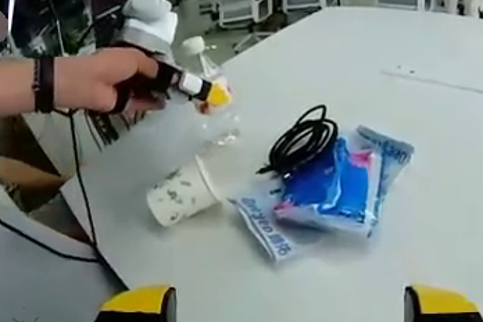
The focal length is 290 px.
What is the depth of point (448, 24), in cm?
76.6
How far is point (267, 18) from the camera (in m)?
3.16
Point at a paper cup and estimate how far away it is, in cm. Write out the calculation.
Location: (186, 192)
Endpoints: (170, 175), (190, 215)
Apparent size = sqrt((190 - 170)**2 + (215 - 175)**2) = 45 px
Real size ~ 5.3 cm
Depth = focal length * real size / apparent size = 290 * 5.3 / 45 = 34.2 cm
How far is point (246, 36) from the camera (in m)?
3.59
